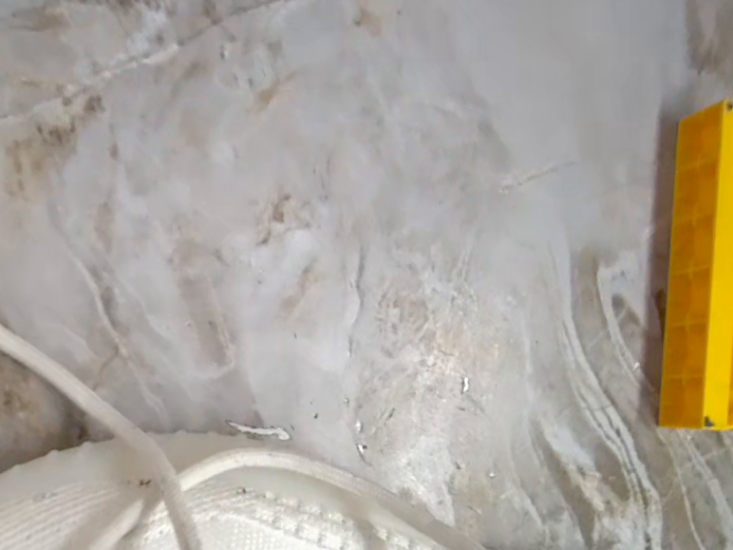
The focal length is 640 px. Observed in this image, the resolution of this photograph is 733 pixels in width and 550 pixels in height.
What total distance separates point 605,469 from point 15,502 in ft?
0.60

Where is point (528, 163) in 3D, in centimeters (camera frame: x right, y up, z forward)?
(4.6, 2.9, 22.8)

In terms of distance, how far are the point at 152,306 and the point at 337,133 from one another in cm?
7.3

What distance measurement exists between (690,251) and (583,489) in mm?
79

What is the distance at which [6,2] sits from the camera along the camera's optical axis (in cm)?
16.4

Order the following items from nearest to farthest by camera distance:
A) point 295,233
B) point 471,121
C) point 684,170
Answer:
1. point 295,233
2. point 471,121
3. point 684,170

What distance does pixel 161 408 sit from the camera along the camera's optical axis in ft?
0.54

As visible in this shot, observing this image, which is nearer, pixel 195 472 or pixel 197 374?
pixel 195 472

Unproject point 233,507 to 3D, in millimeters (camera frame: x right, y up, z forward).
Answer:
(-30, -50, 140)

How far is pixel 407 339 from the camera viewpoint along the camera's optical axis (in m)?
0.20

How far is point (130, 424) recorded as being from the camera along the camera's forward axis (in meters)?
0.15

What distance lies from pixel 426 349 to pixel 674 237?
0.10 metres

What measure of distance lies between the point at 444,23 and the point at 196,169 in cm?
8.9

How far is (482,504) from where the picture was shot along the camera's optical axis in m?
0.20

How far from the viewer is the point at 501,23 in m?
0.23

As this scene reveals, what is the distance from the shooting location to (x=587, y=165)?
23.7 centimetres

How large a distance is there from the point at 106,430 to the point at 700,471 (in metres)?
0.20

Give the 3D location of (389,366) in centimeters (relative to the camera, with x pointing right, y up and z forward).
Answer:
(0.6, -2.6, 19.7)

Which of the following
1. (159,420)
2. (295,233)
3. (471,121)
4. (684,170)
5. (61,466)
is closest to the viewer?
(61,466)

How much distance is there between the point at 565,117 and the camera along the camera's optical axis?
0.24m

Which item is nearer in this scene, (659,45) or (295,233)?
(295,233)

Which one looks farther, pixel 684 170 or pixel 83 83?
pixel 684 170

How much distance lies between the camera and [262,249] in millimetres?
185
